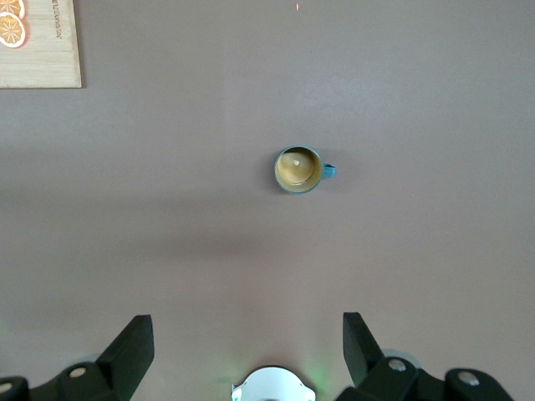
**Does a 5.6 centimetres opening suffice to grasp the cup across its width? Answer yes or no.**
No

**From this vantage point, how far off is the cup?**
The cup lies at roughly 63.1 centimetres from the camera.

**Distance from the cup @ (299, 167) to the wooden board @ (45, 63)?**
Going straight from the wooden board @ (45, 63) to the cup @ (299, 167) covers 52.3 centimetres.

